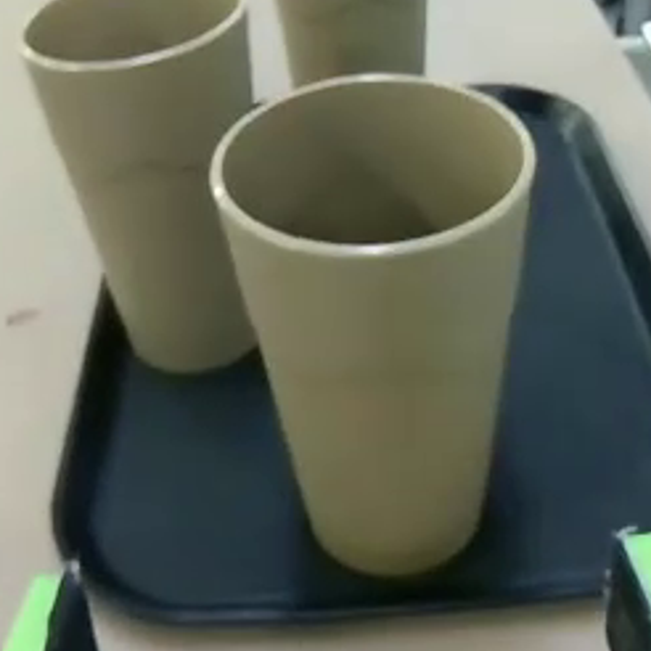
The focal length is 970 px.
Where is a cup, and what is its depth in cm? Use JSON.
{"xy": [371, 191], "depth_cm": 30.8}
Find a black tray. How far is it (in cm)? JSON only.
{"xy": [178, 514], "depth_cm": 36.4}
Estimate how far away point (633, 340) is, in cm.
40.9
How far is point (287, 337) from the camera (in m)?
0.255
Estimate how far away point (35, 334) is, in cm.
45.5
